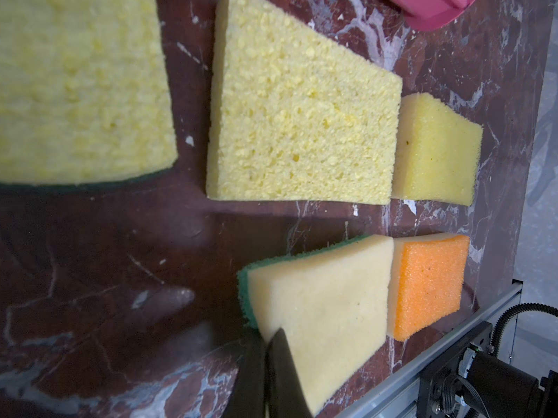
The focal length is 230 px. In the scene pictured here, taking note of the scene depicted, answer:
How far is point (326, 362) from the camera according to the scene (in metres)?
0.11

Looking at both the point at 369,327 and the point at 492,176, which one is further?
the point at 492,176

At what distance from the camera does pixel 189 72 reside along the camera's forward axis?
0.309 feet

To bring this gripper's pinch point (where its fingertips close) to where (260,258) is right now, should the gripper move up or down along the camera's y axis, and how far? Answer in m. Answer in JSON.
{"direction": "up", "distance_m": 0.026}

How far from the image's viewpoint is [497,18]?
27.6 cm

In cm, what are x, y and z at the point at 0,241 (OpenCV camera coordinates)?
(-8.6, 0.9, 6.8)

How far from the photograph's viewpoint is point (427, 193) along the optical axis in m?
0.18

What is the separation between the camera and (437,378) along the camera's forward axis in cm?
26.3

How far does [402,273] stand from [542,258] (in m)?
0.52

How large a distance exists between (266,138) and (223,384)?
11.7 centimetres

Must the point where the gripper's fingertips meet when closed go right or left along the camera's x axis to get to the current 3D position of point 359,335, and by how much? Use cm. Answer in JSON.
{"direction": "right", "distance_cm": 5.1}

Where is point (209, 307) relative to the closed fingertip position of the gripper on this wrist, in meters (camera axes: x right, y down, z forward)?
(-0.028, -0.006, 0.015)

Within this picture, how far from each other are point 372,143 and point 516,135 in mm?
380

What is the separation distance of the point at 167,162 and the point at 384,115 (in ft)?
0.44

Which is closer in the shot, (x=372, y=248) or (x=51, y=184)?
(x=51, y=184)

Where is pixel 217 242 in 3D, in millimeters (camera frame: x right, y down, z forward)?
(-29, 15, 109)

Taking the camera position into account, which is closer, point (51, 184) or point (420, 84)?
point (51, 184)

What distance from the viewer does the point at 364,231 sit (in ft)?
0.58

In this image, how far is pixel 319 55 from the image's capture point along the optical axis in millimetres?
113

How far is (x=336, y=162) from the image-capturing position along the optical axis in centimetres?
12.9

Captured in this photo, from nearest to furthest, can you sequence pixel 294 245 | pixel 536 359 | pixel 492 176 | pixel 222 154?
1. pixel 222 154
2. pixel 294 245
3. pixel 492 176
4. pixel 536 359

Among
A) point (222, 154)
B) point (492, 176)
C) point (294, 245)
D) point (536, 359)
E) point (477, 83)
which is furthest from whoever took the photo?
point (536, 359)

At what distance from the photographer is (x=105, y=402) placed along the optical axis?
8.9 cm

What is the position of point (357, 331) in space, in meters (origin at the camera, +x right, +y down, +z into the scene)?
(0.044, 0.065, 0.135)

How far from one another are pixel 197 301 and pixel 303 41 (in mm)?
122

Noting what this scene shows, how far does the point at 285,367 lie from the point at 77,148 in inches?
3.25

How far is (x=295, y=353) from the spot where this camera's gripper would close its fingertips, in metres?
0.01
